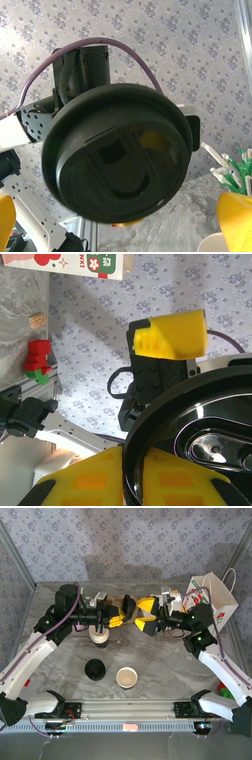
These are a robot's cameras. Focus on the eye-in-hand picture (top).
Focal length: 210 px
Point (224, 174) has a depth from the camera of 0.435 m.
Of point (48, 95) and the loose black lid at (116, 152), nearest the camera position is the loose black lid at (116, 152).
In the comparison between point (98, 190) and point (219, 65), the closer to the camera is point (98, 190).
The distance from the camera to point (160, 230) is 0.602 m.
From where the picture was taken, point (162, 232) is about 0.596 m away.
